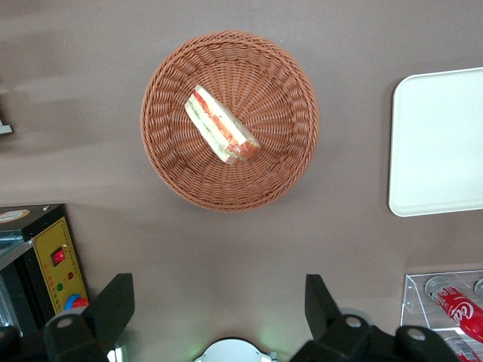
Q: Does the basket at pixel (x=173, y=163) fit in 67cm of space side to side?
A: Yes.
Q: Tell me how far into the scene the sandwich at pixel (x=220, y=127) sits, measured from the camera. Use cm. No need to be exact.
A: 43cm.
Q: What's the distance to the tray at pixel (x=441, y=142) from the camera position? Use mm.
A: 539mm.
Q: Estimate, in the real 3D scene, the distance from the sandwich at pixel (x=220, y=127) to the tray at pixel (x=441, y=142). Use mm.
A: 415mm.
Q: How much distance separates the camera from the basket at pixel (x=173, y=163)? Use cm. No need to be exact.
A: 53cm.
